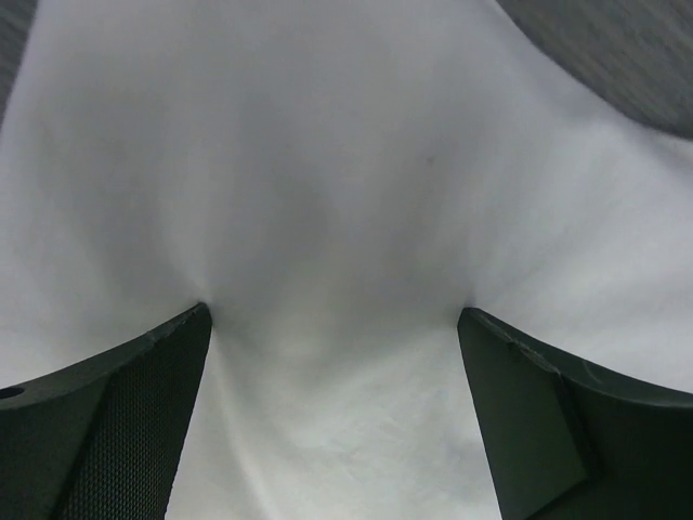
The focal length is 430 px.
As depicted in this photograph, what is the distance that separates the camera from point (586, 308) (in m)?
0.169

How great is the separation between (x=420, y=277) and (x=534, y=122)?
6.5 cm

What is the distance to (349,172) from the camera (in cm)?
14.2

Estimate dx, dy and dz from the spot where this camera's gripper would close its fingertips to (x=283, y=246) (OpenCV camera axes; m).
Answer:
(-0.019, -0.024, 0.000)

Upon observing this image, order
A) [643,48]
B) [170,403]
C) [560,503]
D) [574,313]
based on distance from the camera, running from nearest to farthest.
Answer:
1. [560,503]
2. [170,403]
3. [643,48]
4. [574,313]

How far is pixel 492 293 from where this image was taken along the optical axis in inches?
6.42

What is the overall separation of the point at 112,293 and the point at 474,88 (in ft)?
0.466

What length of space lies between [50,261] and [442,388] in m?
0.155

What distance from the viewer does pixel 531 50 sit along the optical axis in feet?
0.434

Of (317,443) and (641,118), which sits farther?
(317,443)

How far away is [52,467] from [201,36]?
0.114 m

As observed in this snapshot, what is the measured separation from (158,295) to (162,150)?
0.052 metres

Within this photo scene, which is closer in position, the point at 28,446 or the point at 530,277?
the point at 28,446

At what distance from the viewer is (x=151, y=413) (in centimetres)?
10.1

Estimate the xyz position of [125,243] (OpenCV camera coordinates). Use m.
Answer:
(-0.076, -0.007, 0.144)

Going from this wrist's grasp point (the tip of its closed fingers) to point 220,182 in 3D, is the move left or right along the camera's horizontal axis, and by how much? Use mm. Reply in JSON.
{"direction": "left", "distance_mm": 38}

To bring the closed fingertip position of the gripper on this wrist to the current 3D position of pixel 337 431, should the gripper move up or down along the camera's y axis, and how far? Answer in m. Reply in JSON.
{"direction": "down", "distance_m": 0.054}

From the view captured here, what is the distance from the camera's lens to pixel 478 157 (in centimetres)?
14.3

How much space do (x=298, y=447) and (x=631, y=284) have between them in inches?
6.02

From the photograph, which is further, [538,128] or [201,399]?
[201,399]

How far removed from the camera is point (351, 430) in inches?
7.19

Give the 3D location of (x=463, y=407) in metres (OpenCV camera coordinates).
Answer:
(0.050, 0.063, 0.183)

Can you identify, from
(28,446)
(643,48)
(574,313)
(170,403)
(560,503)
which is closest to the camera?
(28,446)

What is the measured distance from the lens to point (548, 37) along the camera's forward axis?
13.1cm

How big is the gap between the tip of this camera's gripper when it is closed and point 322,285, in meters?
0.013

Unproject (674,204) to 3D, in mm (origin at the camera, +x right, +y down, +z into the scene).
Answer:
(121, -22, 156)

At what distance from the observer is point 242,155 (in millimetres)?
137
